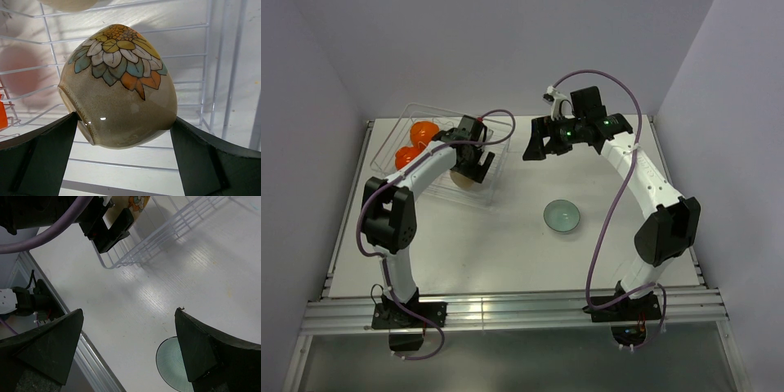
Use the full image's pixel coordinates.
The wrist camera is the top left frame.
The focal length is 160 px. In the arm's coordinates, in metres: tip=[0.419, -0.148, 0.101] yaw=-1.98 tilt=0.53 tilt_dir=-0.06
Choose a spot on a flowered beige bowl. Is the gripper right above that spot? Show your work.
Flowered beige bowl: at (122, 110)
Spot straight below the gripper: (123, 118)
Error right in the image ≈ 0.009 m
Error up in the image ≈ 0.027 m
Image right, in the arm's axes = (cos(yaw), sin(yaw)) = (cos(-1.98), sin(-1.98)) = (-0.398, -0.917)
Image up, in the arm's axes = (-sin(yaw), cos(yaw)) = (0.917, -0.398)
Move = error right × image right + error up × image up = 0.009 × (-0.398, -0.917) + 0.027 × (0.917, -0.398) = (0.021, -0.019) m
Goal = tip + move = (0.419, -0.148) + (0.021, -0.019) = (0.440, -0.167) m
Distance to move = √(0.021² + (-0.019)²) = 0.028 m
Lined up (within 0.02 m)? 0.028 ≥ 0.02, so no
